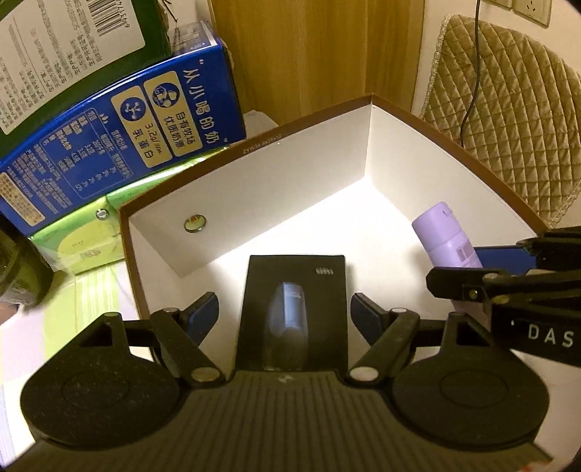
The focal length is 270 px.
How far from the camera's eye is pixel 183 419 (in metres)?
0.043

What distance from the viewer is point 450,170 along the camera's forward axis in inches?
7.61

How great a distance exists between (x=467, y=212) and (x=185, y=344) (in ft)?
0.754

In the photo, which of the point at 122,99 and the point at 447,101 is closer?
the point at 122,99

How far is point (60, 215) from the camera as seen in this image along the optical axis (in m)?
0.208

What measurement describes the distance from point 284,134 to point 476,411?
0.213 m

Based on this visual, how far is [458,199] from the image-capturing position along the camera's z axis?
199 mm

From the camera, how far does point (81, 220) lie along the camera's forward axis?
8.68 inches

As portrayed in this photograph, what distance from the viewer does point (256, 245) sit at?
281 mm

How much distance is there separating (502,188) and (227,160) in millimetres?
213

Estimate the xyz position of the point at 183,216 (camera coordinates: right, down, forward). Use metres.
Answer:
(-0.084, -0.012, 0.214)

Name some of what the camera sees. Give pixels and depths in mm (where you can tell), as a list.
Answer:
- black carton (294,301): 196 mm
- green box (55,47)
- blue milk carton (120,145): 188 mm
- tube (447,236): 142 mm

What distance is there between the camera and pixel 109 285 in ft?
0.896

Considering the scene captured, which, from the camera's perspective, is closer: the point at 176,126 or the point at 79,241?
the point at 176,126

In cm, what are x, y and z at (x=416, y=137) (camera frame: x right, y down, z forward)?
(11.6, -8.4, 21.0)

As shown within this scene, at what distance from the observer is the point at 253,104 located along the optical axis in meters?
0.442

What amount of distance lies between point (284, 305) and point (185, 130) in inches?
6.32

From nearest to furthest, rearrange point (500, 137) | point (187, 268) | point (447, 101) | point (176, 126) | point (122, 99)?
point (122, 99) < point (176, 126) < point (187, 268) < point (500, 137) < point (447, 101)
